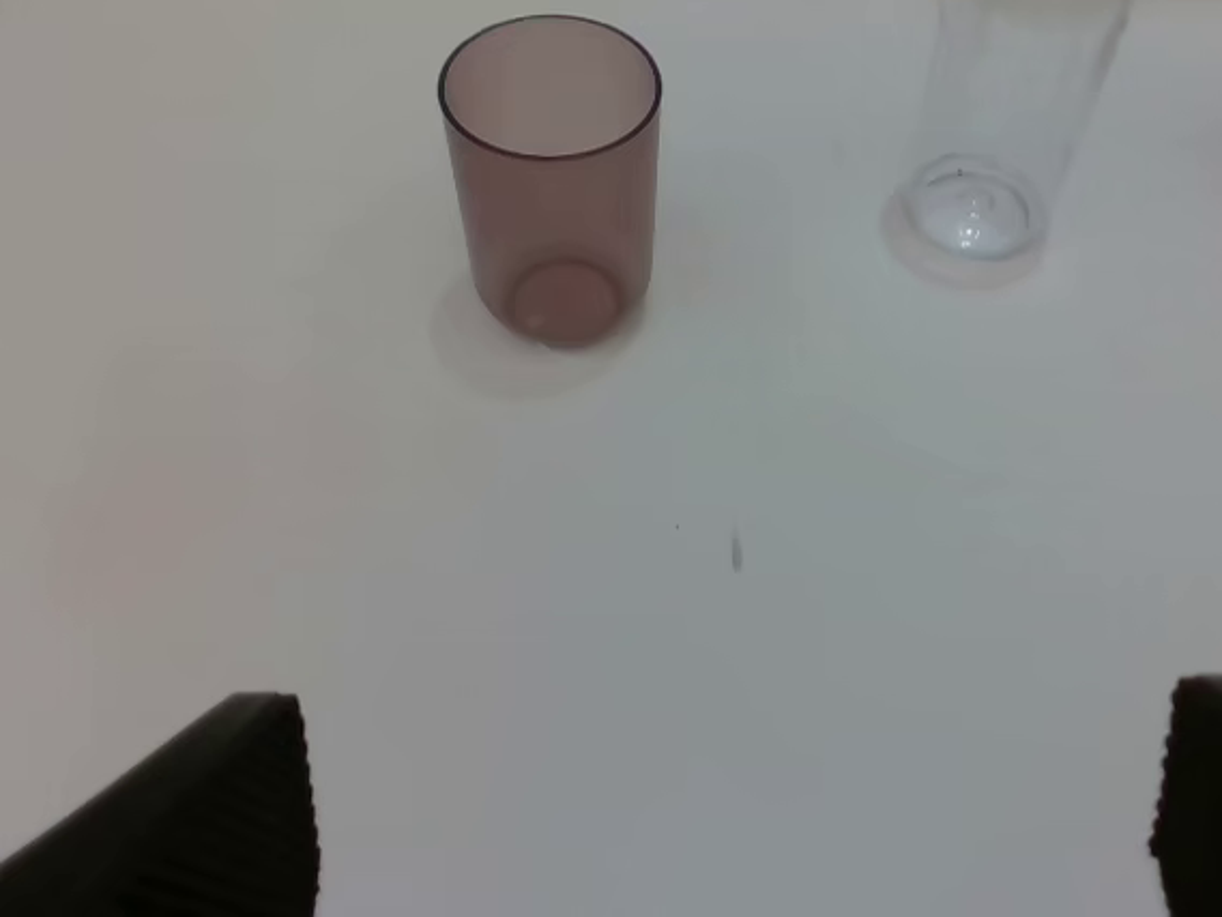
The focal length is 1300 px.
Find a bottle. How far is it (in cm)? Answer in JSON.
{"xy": [1014, 78], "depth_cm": 46.0}
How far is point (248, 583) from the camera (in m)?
0.403
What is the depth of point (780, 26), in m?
0.608
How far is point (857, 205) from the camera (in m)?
0.534
